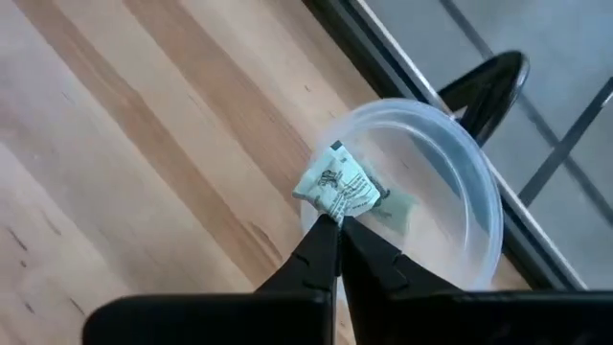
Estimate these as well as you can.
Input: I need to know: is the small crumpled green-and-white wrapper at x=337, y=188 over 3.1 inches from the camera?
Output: Yes.
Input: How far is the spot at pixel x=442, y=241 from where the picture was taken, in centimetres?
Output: 20
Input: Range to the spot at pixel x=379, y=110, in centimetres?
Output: 15
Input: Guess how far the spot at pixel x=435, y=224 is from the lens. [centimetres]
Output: 20
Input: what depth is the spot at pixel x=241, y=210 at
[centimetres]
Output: 17
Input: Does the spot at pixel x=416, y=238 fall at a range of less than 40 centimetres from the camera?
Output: Yes.
